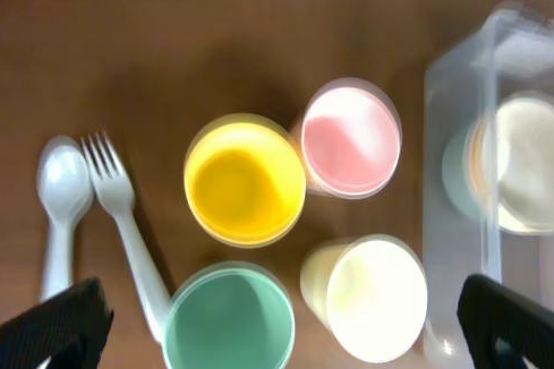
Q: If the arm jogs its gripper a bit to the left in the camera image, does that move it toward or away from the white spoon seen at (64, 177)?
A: Toward
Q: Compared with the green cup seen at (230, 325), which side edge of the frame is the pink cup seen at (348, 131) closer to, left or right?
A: Right
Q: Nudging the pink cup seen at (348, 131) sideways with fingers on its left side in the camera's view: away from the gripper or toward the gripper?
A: Away from the gripper
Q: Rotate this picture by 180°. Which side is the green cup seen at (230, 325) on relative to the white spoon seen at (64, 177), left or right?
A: Left
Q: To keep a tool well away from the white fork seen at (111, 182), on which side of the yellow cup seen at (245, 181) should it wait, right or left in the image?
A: Right
